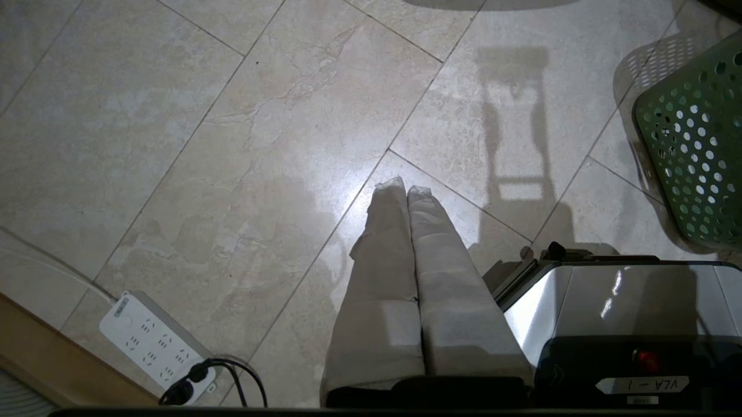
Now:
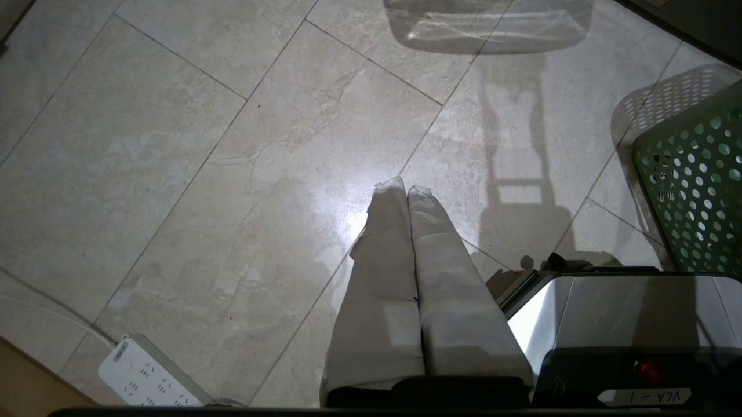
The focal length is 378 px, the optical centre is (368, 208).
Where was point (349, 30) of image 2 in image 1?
out of view
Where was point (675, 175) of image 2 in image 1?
[677, 128]
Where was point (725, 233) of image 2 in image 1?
[726, 184]
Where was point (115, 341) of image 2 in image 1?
[115, 298]
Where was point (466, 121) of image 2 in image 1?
[466, 79]
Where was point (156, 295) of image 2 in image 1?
[156, 253]
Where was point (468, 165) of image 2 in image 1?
[468, 123]
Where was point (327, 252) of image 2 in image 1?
[327, 210]
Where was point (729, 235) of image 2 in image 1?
[730, 186]
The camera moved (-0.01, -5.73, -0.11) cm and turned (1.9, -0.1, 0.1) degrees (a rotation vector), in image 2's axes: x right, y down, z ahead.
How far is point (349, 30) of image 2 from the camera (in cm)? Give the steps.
Match in image 1: out of view, so can't triangulate
Estimated depth ~ 76.3 cm
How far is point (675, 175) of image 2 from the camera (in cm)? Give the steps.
Match in image 1: (677, 128)
Lens distortion: small
Corrected for the turn = (677, 128) rotated by (-1.9, 0.1, -0.1) degrees = (676, 140)
Shift in y = 140 - 175 = -35 px
Pixels from centre = 140 - 208 = -68 px
Depth = (focal length * move down - pixels from centre * move ahead) / shift = (378 * (-5.73) - (-68) * (-0.11)) / (-35) = (-2165.94 - 7.48) / (-35) = -2173.42 / (-35) = 62.1 cm
